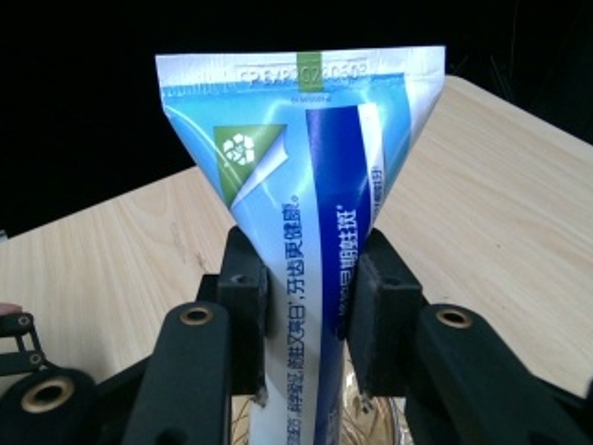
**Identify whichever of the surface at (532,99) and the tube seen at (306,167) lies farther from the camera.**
The surface at (532,99)

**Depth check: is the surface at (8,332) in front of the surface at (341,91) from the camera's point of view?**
No

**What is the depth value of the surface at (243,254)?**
85 mm

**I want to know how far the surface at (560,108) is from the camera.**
1184 mm

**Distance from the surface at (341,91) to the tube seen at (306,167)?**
17 mm

